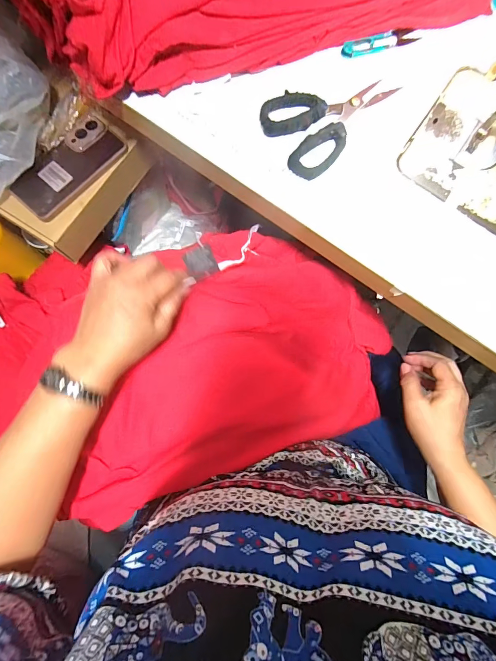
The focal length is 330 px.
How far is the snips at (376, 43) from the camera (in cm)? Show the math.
Edge pixels: (341, 55), (419, 35)
Physical span across the line of sight ≈ 9.8 cm
Span in the image = √((419 - 341)² + (55 - 35)²) = 81 px
Depth = focal length × physical span / span in the image = 330 × 9.8 / 81 = 39.9 cm
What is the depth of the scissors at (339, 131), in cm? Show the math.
Edge pixels: (380, 81), (296, 176)
Physical span across the line of sight ≈ 14.4 cm
Span in the image = √((380 - 296)² + (176 - 81)²) = 127 px
Depth = focal length × physical span / span in the image = 330 × 14.4 / 127 = 37.4 cm
